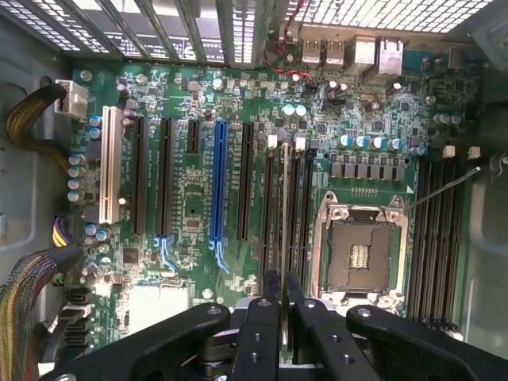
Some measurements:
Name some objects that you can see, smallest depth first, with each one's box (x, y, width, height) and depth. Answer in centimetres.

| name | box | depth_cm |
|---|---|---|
| multicolored cable bundle | [0, 245, 82, 136] | 16.0 |
| multicolored cable bundle | [5, 83, 64, 88] | 16.8 |
| multicolored cable bundle | [52, 217, 19, 30] | 20.3 |
| red wire | [264, 0, 48, 79] | 23.2 |
| green motherboard | [73, 52, 405, 296] | 24.2 |

